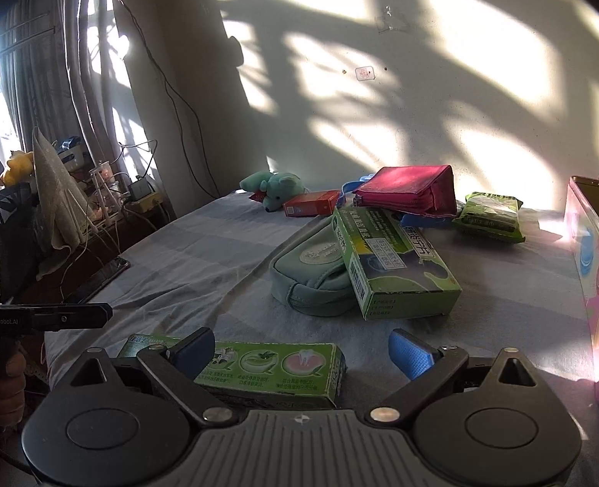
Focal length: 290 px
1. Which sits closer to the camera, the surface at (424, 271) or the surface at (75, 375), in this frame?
The surface at (75, 375)
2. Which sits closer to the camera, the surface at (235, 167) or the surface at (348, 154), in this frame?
The surface at (348, 154)
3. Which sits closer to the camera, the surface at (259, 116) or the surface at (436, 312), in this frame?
The surface at (436, 312)
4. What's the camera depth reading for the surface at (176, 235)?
About 54.0 centimetres
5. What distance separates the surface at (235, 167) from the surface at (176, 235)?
About 28.2 centimetres
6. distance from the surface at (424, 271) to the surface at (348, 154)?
About 36.2 centimetres
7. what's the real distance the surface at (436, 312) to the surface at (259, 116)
About 55.9 centimetres
